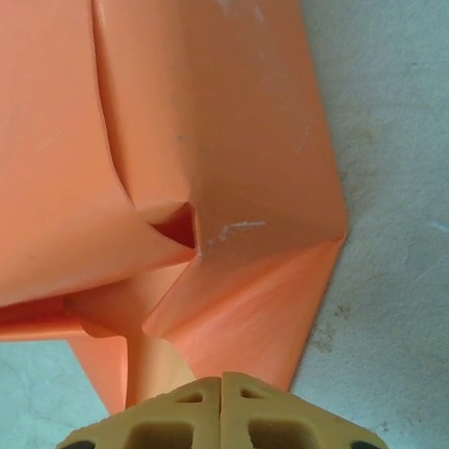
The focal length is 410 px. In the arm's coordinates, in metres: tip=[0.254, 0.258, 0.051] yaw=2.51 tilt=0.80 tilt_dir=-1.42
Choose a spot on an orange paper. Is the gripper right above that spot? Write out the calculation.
Orange paper: at (115, 186)
Going straight down, the gripper lands at: (296, 366)
Gap right in the picture ≈ 0.002 m
Gap up in the picture ≈ 0.043 m
Picture right, in the arm's axes = (cos(yaw), sin(yaw)) = (cos(2.51), sin(2.51)) = (-0.807, 0.590)
Picture up, in the arm's axes = (-sin(yaw), cos(yaw)) = (-0.590, -0.807)
Move = gap right * picture right + gap up * picture up = 0.002 * (-0.807, 0.590) + 0.043 * (-0.590, -0.807) = (-0.027, -0.034) m
Target = tip + move = (0.254, 0.258) + (-0.027, -0.034) = (0.227, 0.224) m
Length of the move = sqrt((-0.027)^2 + (-0.034)^2) = 0.043 m
Lined up (within 0.02 m)? 0.043 >= 0.02, so no
